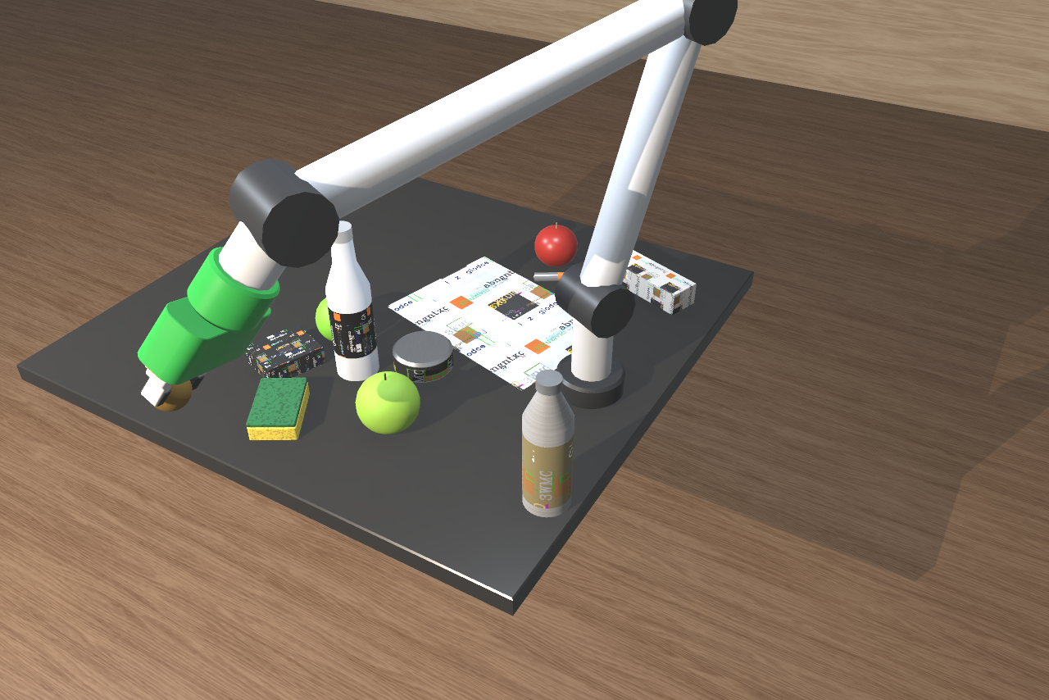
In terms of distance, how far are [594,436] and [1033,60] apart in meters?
3.136

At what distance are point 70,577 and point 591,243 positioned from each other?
136.7cm

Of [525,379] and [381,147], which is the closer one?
[381,147]

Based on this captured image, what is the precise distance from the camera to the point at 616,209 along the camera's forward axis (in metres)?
1.169

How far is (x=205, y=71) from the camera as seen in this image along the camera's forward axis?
415.2 cm

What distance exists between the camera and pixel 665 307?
148.5 cm

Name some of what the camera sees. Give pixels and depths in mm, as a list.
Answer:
- sponge (278, 409): 1258 mm
- bottle (351, 311): 1282 mm

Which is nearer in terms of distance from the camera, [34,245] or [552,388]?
[552,388]

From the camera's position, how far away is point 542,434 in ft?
3.498

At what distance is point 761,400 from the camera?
2.379 meters

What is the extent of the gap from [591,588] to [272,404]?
891 millimetres

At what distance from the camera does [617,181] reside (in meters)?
1.160

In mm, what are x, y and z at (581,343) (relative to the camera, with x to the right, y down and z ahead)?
(75, -9, 1264)

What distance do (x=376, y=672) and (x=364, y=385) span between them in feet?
2.484

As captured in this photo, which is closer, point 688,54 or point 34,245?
point 688,54

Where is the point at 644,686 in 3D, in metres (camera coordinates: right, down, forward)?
(0.217, 0.607, 1.734)

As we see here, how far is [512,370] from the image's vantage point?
4.501ft

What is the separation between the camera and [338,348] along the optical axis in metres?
1.325
